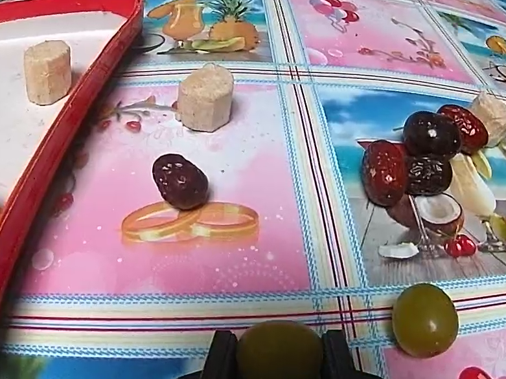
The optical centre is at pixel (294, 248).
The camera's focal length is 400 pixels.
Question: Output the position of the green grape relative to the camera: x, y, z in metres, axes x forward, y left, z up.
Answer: [0.111, 0.000, -0.034]

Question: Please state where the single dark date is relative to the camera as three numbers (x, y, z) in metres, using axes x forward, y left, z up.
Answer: [0.147, 0.037, 0.022]

